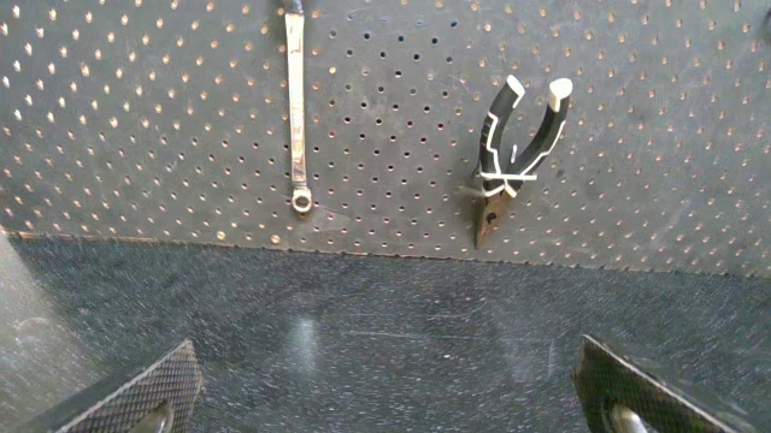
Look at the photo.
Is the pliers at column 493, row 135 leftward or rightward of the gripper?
To center on the pliers at column 493, row 135, the arm must translate right.

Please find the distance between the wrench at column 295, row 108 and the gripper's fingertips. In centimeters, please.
The gap from the gripper tips to the wrench at column 295, row 108 is around 25.9cm.

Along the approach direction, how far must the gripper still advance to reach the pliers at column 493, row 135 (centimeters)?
Ignoring sideways offset, the pliers at column 493, row 135 are ahead of the fingertips along the approach axis by 21.4cm.

